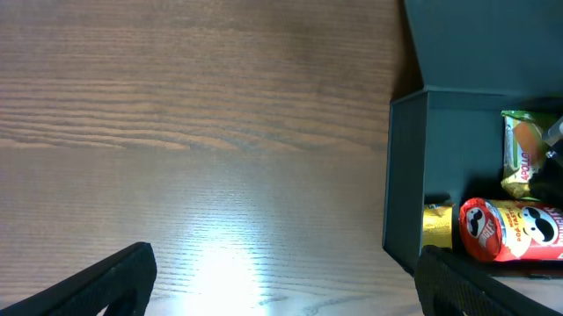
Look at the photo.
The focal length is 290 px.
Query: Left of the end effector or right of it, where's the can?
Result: Right!
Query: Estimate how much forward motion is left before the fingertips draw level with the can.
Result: Still 6.0 inches.
